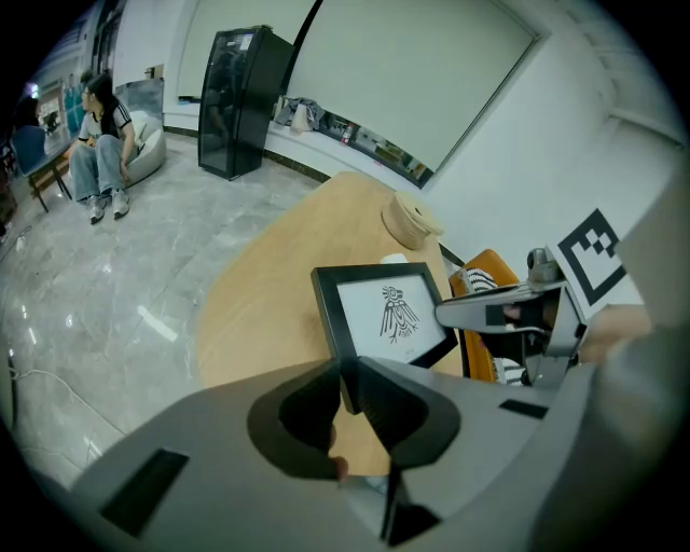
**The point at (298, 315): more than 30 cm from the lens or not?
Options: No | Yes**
No

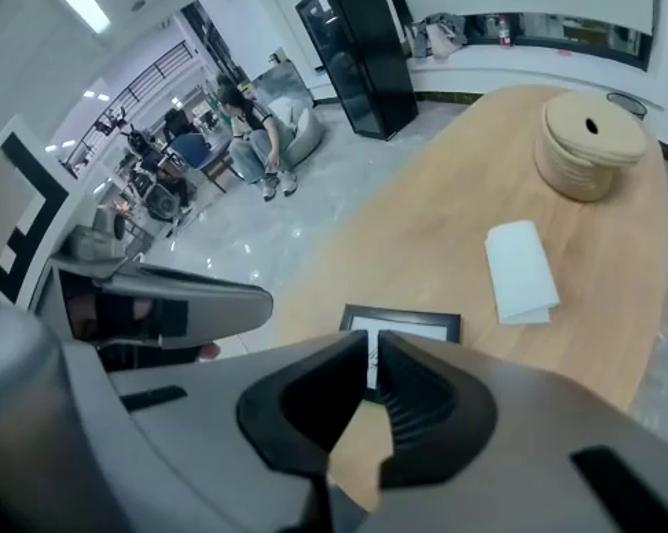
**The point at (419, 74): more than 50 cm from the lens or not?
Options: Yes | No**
Yes

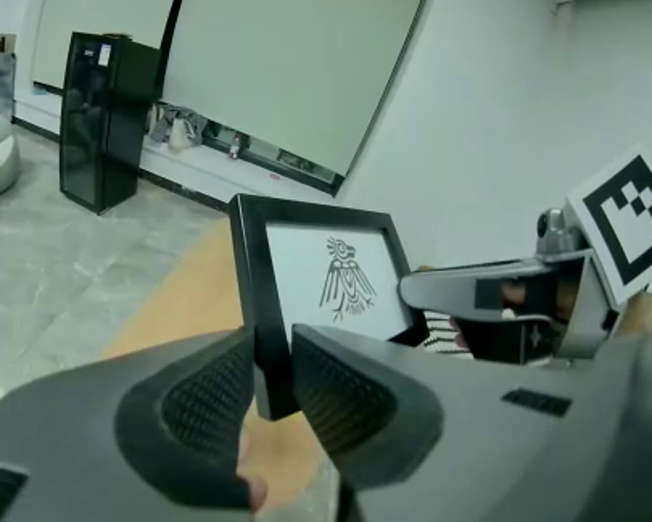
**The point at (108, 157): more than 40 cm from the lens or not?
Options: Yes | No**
Yes

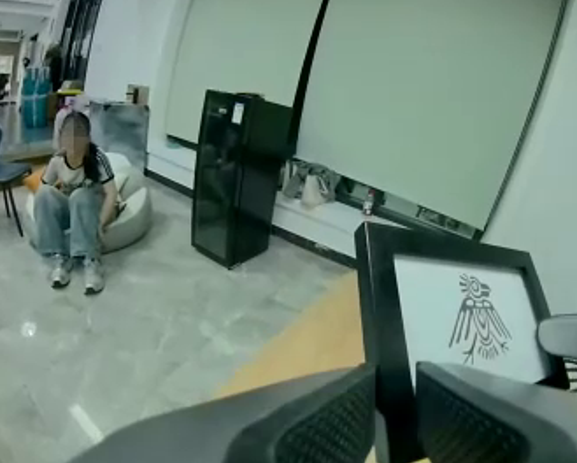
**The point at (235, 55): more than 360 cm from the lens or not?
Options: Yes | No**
No

